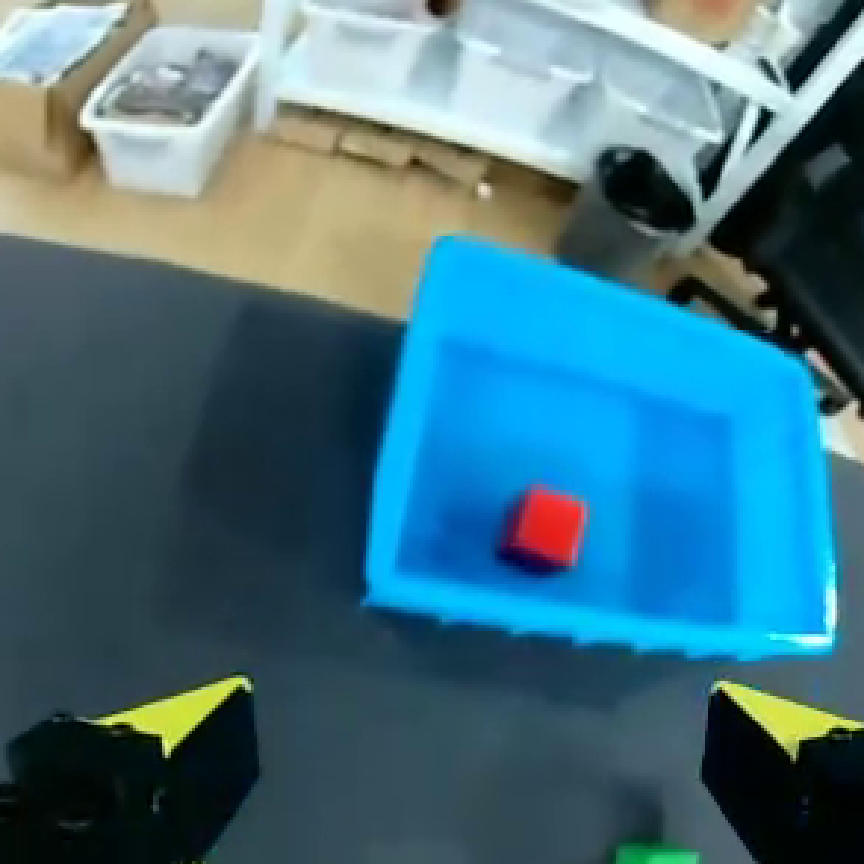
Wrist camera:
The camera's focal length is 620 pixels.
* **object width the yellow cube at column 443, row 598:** Not in this picture.
